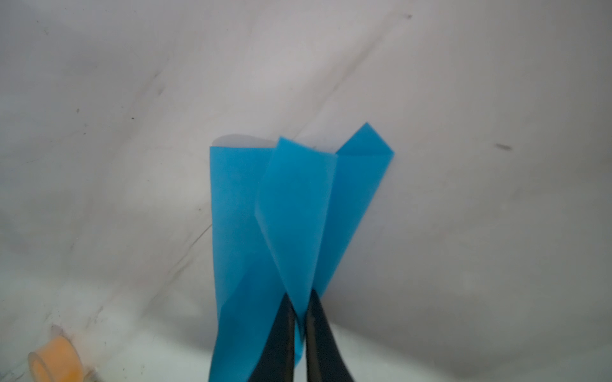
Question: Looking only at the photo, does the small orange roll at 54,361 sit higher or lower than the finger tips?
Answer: Lower.

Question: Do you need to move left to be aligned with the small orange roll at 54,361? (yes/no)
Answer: Yes.

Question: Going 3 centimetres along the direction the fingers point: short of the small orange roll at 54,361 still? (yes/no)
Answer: Yes.

